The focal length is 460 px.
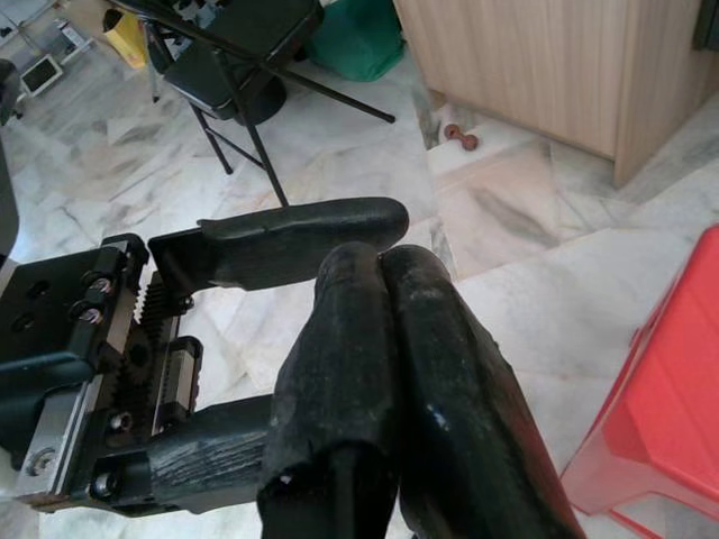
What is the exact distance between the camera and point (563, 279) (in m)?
0.898

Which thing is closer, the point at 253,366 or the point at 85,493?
the point at 85,493

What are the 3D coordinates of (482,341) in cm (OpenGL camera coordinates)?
(1.8, -1.1, -6.5)

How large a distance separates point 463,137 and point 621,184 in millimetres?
395

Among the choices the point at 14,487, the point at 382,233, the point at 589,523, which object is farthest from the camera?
the point at 589,523

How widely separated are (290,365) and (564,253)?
3.153 feet

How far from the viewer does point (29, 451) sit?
0.100 metres

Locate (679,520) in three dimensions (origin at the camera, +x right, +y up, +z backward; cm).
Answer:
(45.9, -36.2, -64.9)

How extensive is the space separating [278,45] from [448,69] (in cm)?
41.5

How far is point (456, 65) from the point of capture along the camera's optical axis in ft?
3.418

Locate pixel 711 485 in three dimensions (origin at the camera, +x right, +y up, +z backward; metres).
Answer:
(0.248, -0.153, -0.319)

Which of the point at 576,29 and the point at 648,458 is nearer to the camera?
the point at 648,458

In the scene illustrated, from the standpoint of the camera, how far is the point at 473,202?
3.512ft

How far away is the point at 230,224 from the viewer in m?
0.138

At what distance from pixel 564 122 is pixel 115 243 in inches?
38.23

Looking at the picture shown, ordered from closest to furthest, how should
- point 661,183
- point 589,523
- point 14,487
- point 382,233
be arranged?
point 14,487, point 382,233, point 589,523, point 661,183

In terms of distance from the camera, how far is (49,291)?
0.117 metres

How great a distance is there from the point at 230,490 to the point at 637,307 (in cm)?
90.0

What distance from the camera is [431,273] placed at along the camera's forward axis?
0.265 ft

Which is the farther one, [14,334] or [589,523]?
[589,523]

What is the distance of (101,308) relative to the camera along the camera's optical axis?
114mm

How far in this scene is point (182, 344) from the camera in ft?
0.485

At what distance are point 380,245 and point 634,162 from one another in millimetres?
967
